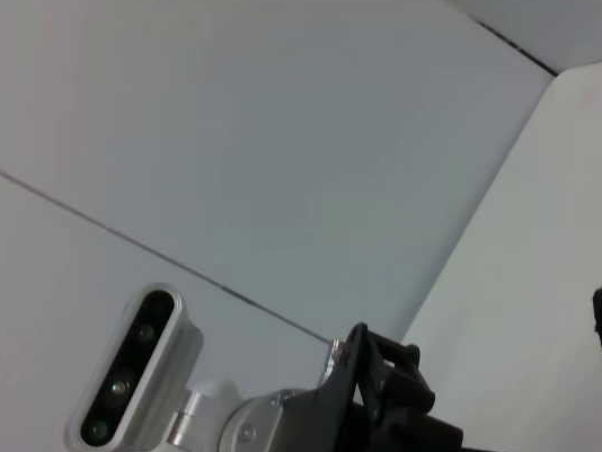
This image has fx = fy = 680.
- How far is point (x=218, y=366) from me, looking through this camera, in centimetres? Just the number.
= 76.2
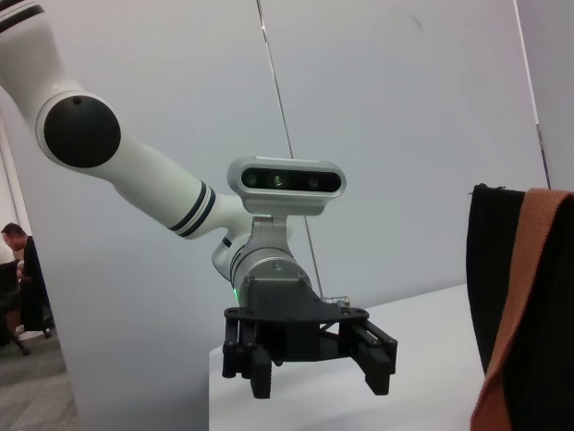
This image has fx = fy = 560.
- How far is point (x=148, y=198) from me, looking through this camera, in centimetres? Just the number.
= 52.5
